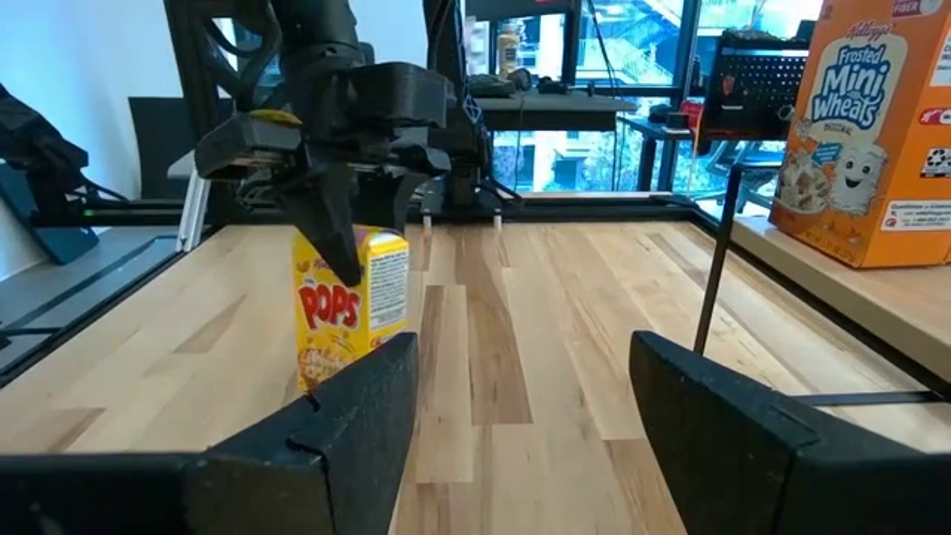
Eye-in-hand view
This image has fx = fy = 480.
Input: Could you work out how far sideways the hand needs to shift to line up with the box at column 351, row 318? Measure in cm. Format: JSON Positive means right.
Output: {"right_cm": -9.8}
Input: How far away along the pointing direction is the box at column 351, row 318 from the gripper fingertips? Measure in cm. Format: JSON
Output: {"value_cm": 18.6}
